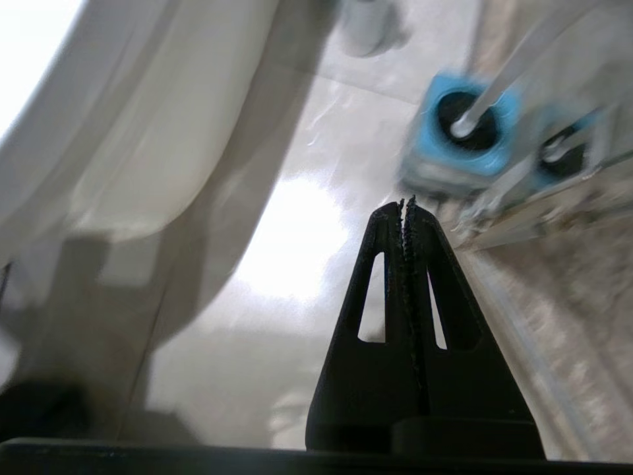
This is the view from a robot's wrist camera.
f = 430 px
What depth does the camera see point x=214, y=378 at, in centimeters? Approximately 60 cm.
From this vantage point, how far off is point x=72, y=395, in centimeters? Roughly 57 cm.
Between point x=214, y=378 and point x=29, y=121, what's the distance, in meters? Roughly 0.45 m in a straight line.
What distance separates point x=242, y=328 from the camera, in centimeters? Maybe 61 cm.
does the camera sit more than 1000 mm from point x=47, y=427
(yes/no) No
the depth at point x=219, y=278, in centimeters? The camera is 62 cm from point x=219, y=278.
